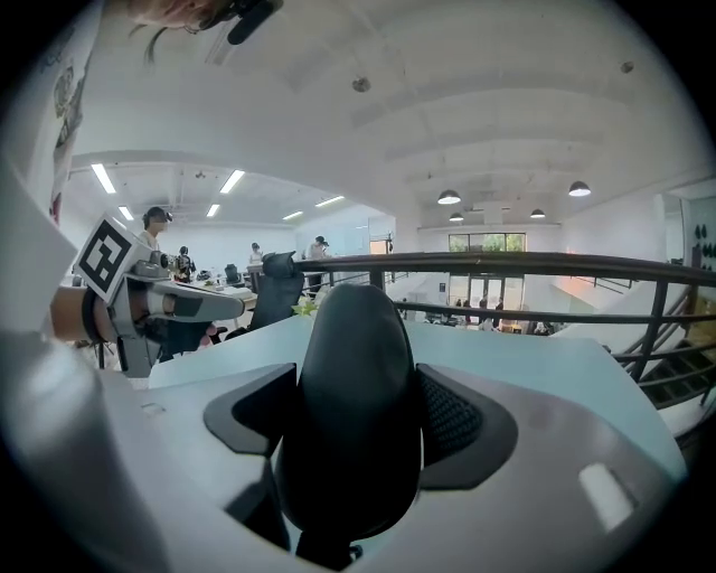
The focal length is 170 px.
Query: Which sits in front relative to the camera, the spot at pixel <418, 157> or the spot at pixel <440, 294>?
Result: The spot at pixel <418, 157>.
Query: Depth estimate for the spot at pixel <368, 241>, please. Report lengths in centimetres. A rough figure will do. Write numbers in words.
Result: Five hundred eight centimetres.
Query: What's the distance from my viewpoint to the spot at pixel <498, 268>? Report lengths in centimetres. A rough figure will do. Write numbers in words.
Result: Fifty centimetres.
